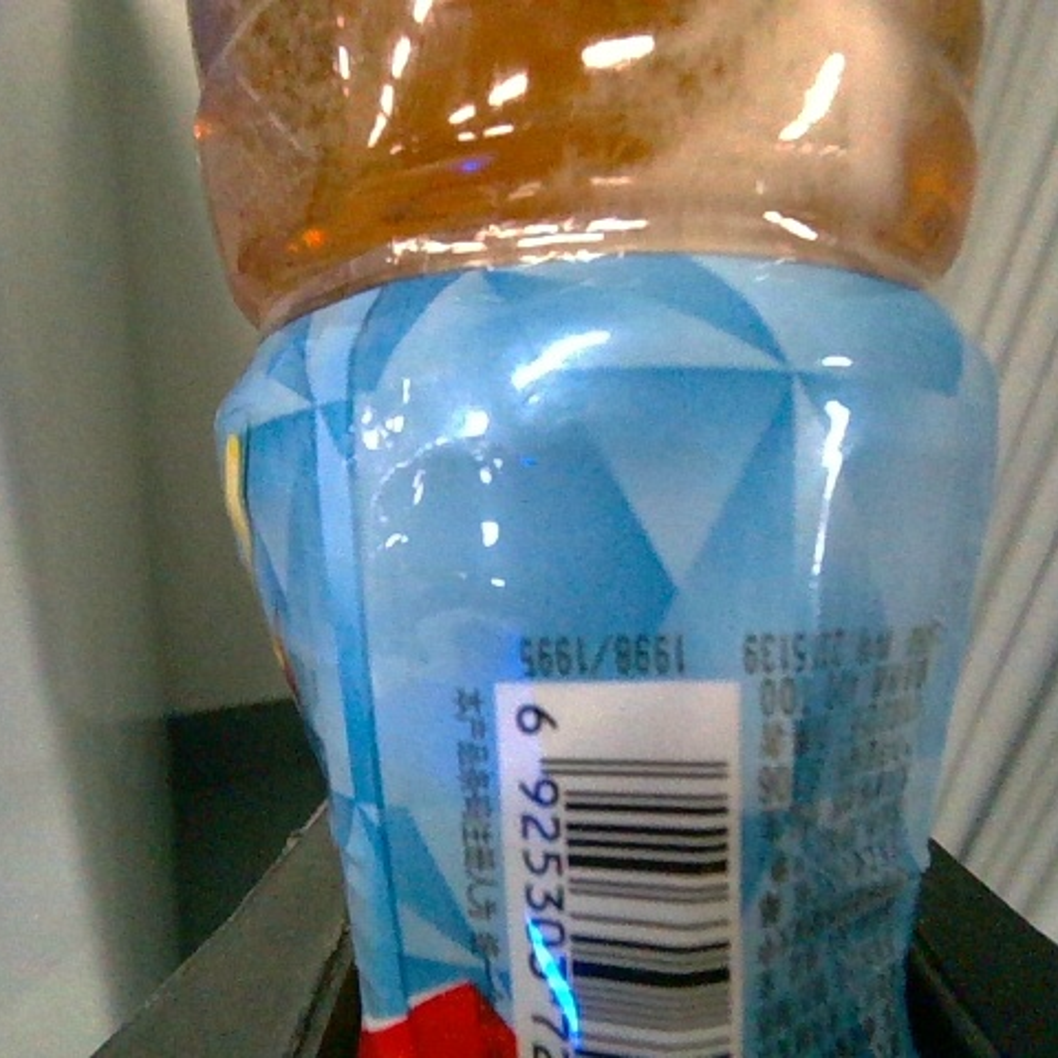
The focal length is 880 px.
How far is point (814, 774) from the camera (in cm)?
6.6
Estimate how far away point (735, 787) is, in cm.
6.3
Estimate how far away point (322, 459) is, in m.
0.067
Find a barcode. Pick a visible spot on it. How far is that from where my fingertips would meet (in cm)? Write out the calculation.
Where the fingertips would meet: pixel (585, 737), depth ≈ 10.0 cm
Barcode: pixel (638, 884), depth ≈ 6.3 cm
Ahead = object depth - fingertip depth = 6.3 - 10.0 = -3.7 cm
Right of the fingertips ≈ 0.1 cm
Down from the fingertips ≈ 0.2 cm
Distance = √(ahead² + right² + down²) = √((-3.7)² + 0.1² + 0.2²) = 3.7 cm
